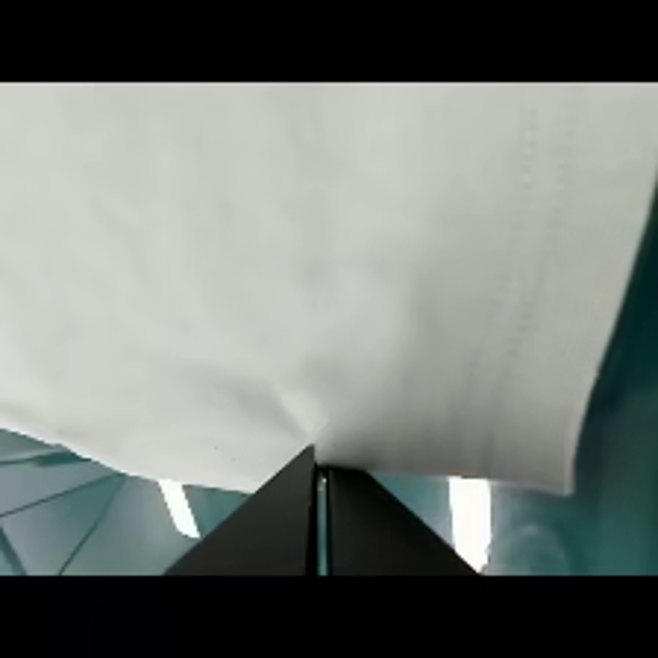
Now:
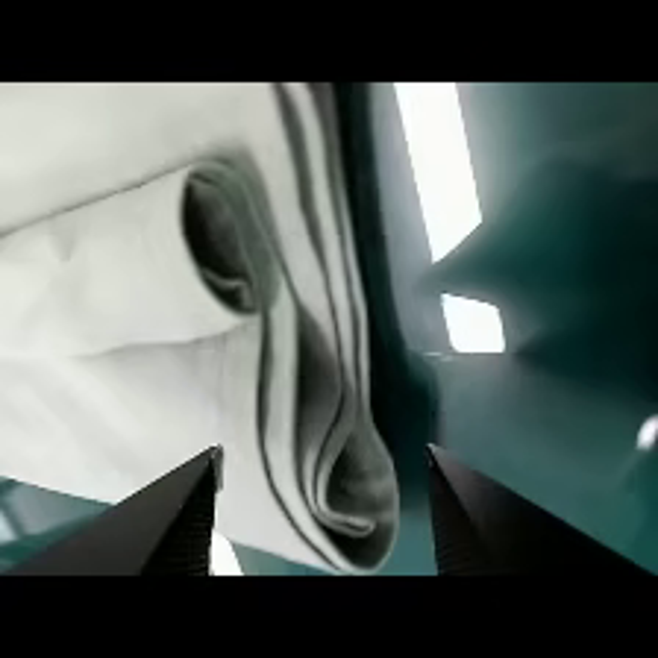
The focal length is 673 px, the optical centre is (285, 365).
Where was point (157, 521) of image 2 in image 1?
on the gripper
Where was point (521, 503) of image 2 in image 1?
on the gripper
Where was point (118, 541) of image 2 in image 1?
on the gripper
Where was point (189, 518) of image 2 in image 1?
on the gripper
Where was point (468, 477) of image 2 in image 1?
on the gripper
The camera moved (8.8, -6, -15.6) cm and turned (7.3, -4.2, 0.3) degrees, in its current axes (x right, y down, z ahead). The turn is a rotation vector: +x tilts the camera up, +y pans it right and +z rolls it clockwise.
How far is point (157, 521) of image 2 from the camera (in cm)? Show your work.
Match in image 1: it moves with the camera, so can't triangulate
Depth by eye ≈ 12.3 cm
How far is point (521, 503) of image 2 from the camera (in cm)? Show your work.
Match in image 1: it moves with the camera, so can't triangulate
Depth by eye ≈ 13.5 cm
